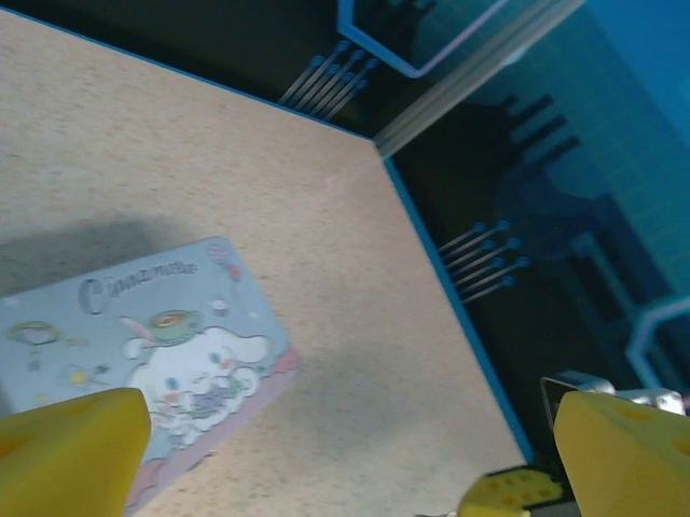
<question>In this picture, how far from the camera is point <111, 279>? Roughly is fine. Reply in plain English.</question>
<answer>In this image, the depth of point <111, 279> is roughly 10 inches.</answer>
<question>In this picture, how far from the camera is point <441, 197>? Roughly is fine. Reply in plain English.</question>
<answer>In this image, the depth of point <441, 197> is roughly 32 inches.</answer>
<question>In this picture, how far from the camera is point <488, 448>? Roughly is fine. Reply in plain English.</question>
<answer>In this image, the depth of point <488, 448> is roughly 24 inches.</answer>
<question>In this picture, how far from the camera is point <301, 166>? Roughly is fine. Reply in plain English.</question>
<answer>In this image, the depth of point <301, 166> is roughly 24 inches.</answer>
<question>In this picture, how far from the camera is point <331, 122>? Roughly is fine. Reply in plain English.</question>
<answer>In this image, the depth of point <331, 122> is roughly 30 inches.</answer>
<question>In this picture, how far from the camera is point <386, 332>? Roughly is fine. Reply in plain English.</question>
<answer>In this image, the depth of point <386, 332> is roughly 22 inches.</answer>
